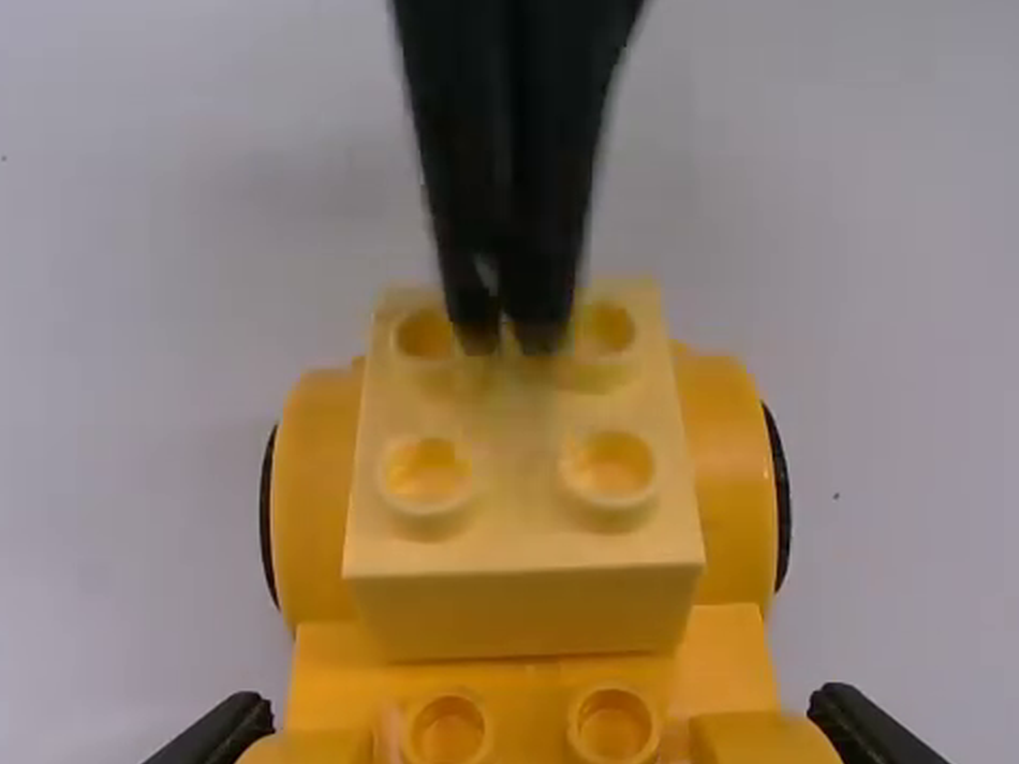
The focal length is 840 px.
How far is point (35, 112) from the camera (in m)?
0.19
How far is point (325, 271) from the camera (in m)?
0.16
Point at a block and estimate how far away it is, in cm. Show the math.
Pixel: (526, 516)
Edge pixels: (353, 476), (690, 465)
Size in the image = √((690 − 353)² + (476 − 465)²) = 337 px
Actual size ≈ 3.2 cm
Depth = focal length × actual size / size in the image = 840 × 3.2 / 337 = 8.0 cm
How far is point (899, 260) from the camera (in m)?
0.16
